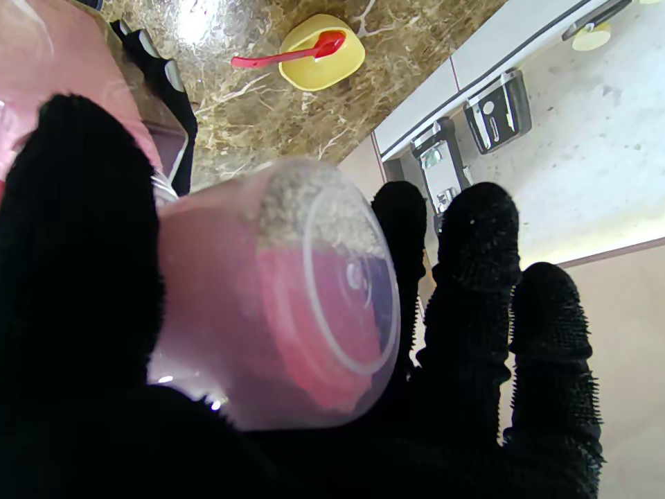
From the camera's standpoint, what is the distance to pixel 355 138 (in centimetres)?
75.8

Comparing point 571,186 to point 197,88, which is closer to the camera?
point 197,88

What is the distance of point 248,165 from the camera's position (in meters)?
0.716

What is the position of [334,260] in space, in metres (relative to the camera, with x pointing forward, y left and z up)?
(0.079, 0.000, -0.002)

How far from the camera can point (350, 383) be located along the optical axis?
7.9cm

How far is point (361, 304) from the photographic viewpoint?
0.085 metres

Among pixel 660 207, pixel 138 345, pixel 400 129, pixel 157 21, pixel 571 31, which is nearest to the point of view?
pixel 138 345

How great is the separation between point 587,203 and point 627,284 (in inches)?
4.61

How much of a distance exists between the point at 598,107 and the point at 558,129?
53 mm

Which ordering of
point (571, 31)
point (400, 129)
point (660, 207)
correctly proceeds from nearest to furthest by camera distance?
point (660, 207) → point (571, 31) → point (400, 129)

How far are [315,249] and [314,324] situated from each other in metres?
0.015

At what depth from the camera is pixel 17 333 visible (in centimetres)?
4.9

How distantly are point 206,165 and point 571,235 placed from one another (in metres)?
0.588

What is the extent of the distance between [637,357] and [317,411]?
0.566 m

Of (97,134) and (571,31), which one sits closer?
(97,134)

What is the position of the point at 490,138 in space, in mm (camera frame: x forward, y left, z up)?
(635, -264, 184)

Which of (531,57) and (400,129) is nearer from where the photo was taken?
(531,57)

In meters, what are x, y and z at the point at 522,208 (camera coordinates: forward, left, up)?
(0.598, -0.299, 0.065)

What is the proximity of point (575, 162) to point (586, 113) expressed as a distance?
6.5 centimetres

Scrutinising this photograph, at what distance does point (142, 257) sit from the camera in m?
0.062

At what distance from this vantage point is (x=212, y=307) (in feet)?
0.226

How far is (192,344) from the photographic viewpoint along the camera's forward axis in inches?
2.76

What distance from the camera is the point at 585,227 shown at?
52.1cm
